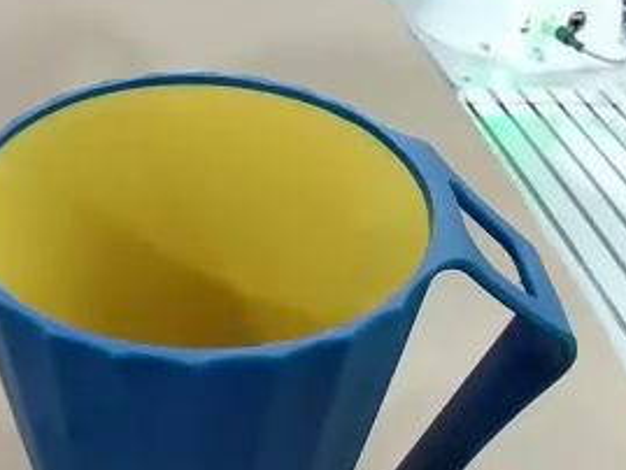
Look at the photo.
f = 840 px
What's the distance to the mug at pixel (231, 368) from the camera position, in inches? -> 4.1 inches
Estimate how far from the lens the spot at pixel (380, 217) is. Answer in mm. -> 145 millimetres
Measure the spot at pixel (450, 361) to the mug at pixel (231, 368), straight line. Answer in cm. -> 18.1 centimetres
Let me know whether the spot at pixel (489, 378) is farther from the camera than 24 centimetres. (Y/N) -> N
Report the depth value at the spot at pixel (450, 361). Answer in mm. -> 274 millimetres
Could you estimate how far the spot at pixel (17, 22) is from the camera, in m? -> 0.440 metres
